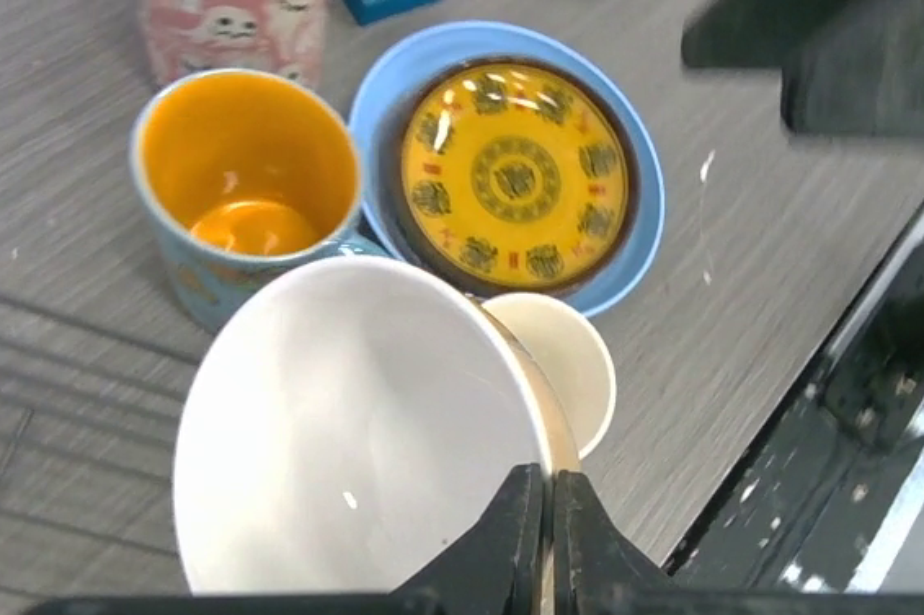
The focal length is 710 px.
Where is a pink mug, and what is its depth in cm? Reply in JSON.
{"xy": [203, 33], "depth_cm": 30.9}
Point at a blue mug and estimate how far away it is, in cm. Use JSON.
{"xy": [247, 167], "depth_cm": 33.1}
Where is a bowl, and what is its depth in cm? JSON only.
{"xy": [453, 48], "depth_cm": 43.0}
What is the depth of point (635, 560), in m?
0.091
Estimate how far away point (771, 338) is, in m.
0.503
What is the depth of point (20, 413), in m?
0.326
